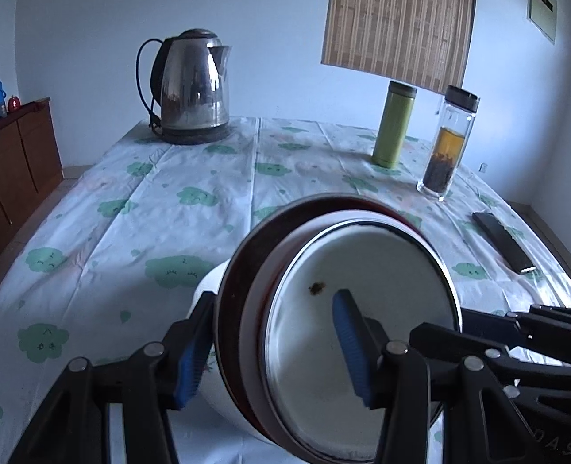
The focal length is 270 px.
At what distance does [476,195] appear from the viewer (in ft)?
1.710

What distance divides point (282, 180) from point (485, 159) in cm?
253.8

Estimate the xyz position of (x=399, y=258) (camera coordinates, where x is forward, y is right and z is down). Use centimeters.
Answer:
(13.3, 6.0, 1.4)

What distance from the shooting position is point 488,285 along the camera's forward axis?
0.292 meters

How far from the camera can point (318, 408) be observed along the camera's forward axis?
0.111 meters

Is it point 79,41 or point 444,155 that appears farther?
point 79,41

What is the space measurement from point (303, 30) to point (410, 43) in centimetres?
78.8

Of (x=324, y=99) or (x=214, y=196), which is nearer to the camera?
(x=214, y=196)

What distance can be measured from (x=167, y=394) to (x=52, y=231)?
356mm

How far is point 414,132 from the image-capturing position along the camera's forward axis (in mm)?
1844

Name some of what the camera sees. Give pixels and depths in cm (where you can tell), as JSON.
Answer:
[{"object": "steel kettle", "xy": [190, 89], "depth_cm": 47.5}, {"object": "green flask", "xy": [393, 125], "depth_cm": 49.4}, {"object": "table", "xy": [152, 209], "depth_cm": 33.6}, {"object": "glass tea bottle", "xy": [449, 142]}]

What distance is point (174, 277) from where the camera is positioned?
0.831 ft

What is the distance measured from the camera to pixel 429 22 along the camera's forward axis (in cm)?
130.3

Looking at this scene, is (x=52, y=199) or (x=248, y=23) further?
(x=52, y=199)

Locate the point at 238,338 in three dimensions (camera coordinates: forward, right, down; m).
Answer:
(0.089, -0.016, 0.038)

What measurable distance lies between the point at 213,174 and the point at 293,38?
1501mm

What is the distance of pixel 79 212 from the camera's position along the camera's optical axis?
0.309 m

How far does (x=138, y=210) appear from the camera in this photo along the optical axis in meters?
0.329
